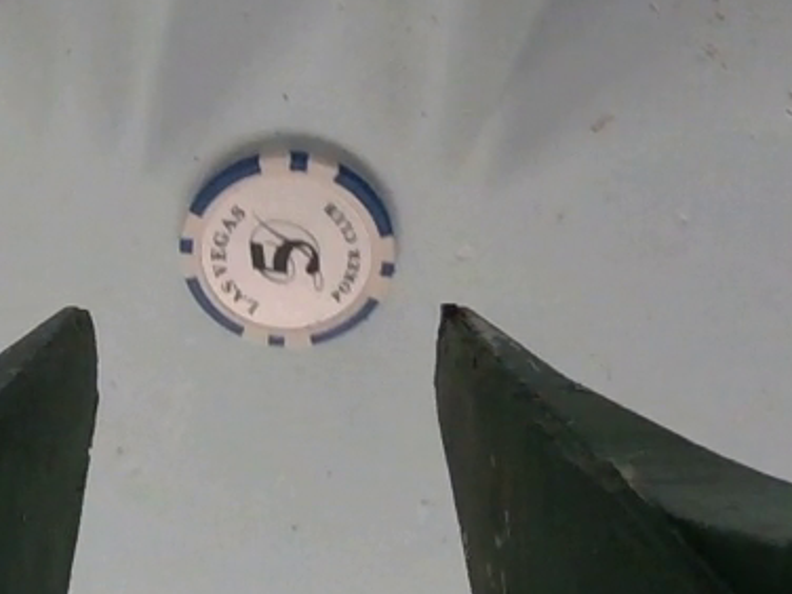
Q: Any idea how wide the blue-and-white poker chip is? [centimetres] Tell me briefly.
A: Probably around 4.0 cm.
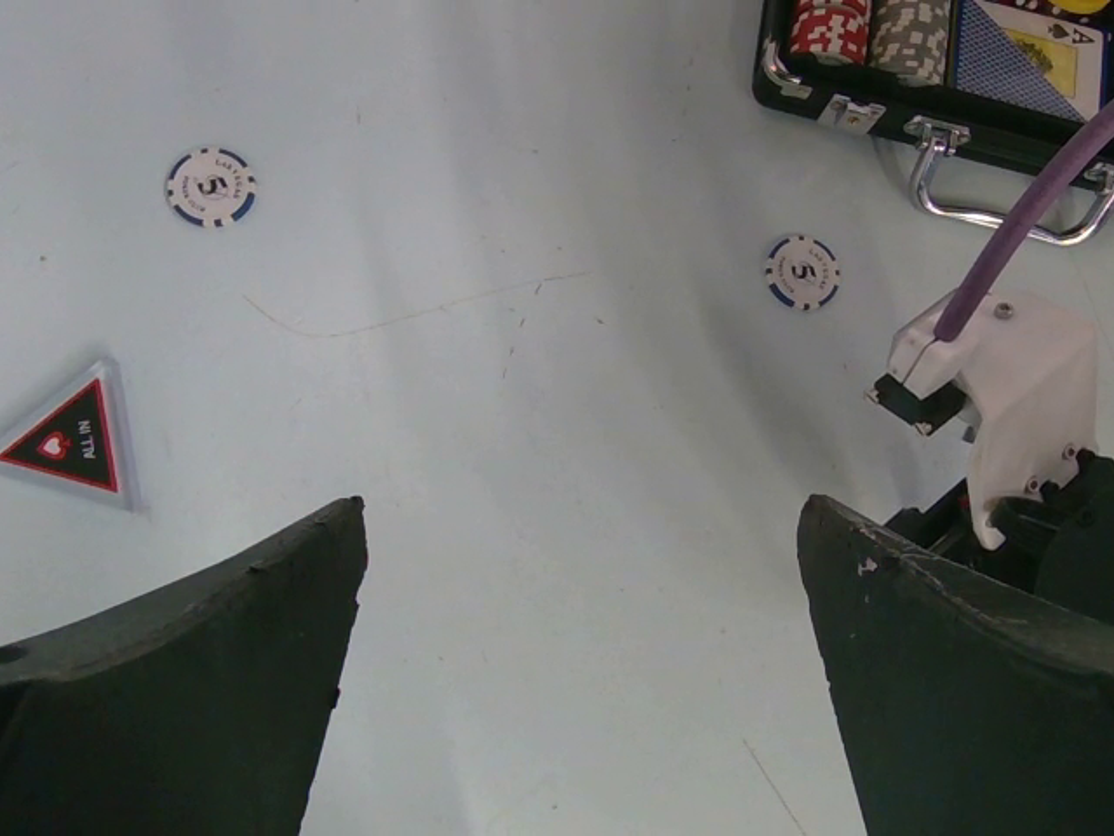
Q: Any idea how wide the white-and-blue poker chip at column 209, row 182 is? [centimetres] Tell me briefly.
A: Probably around 4.1 cm.
